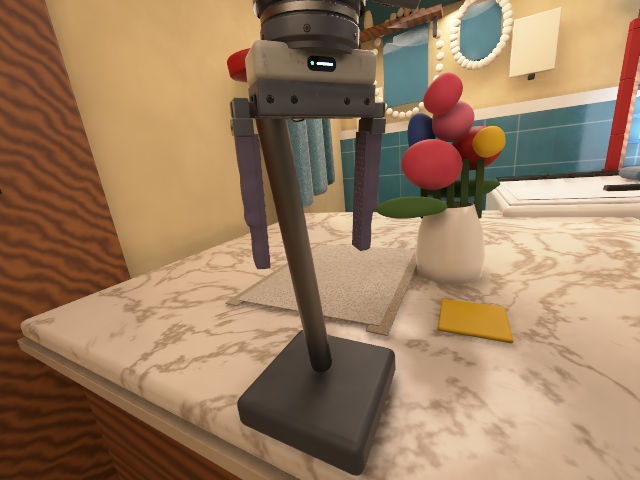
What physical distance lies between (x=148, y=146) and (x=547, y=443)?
1326 mm

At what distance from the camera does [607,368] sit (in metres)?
0.361

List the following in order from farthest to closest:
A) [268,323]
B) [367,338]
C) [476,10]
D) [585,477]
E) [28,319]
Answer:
[476,10]
[28,319]
[268,323]
[367,338]
[585,477]

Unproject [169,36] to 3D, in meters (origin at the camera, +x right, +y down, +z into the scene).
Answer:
(-0.622, -0.841, 1.116)

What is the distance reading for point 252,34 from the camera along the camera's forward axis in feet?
5.070

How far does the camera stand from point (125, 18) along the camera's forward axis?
38.22 inches

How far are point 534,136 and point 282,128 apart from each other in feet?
8.230

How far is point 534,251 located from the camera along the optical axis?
77.6 centimetres

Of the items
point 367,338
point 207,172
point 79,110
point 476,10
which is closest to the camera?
point 367,338

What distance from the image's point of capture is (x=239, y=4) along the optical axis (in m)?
1.450

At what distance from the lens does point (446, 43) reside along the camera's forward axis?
7.021 ft

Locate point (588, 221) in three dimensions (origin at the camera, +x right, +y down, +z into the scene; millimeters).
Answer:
(996, -69, 1002)

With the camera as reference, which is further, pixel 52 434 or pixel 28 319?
pixel 52 434

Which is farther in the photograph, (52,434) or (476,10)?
(476,10)

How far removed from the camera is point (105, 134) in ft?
3.048

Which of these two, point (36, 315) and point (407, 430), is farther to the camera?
point (36, 315)

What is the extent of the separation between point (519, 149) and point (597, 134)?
1.436 feet

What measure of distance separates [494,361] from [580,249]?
618 mm

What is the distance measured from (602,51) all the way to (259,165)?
2761 millimetres

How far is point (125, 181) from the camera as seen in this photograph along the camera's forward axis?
989 mm

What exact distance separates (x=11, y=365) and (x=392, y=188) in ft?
8.352

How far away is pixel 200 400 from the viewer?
37.9cm

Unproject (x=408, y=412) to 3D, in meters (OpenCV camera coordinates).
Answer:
(0.107, 0.209, 0.328)
